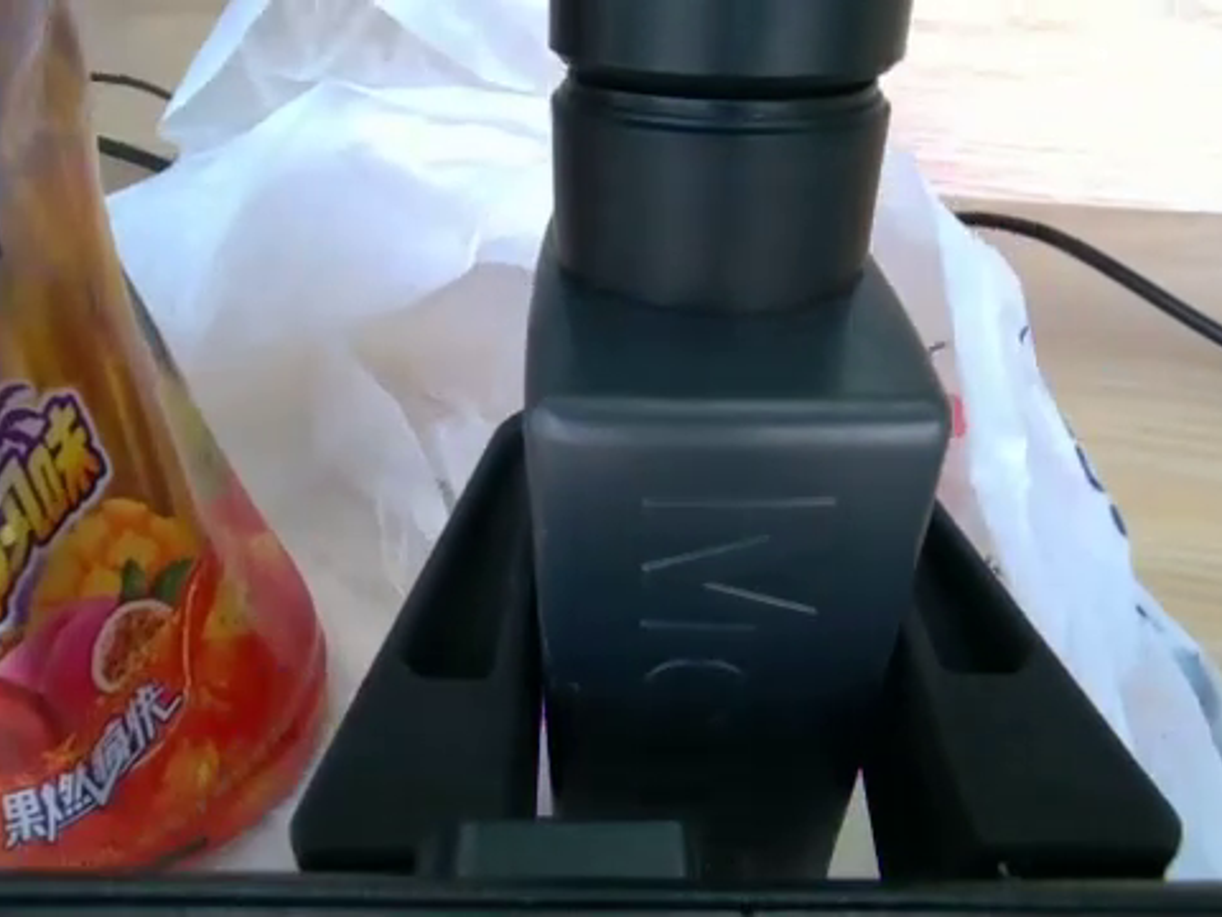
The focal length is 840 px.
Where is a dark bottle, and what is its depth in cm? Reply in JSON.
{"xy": [739, 419], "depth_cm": 6.5}
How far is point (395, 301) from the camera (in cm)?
21.9
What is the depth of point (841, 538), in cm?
7.1
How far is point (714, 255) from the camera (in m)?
0.071
